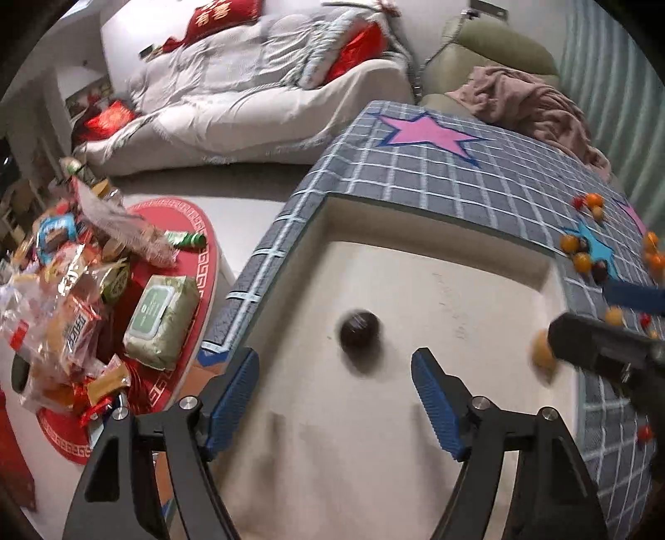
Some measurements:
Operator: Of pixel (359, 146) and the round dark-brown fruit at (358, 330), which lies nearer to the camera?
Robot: The round dark-brown fruit at (358, 330) is closer to the camera.
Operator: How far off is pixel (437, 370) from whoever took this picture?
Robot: About 9.2 cm.
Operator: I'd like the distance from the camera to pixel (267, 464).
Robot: About 11.3 cm from the camera.
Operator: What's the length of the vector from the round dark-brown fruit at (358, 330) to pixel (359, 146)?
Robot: Straight line: 28.3 cm.
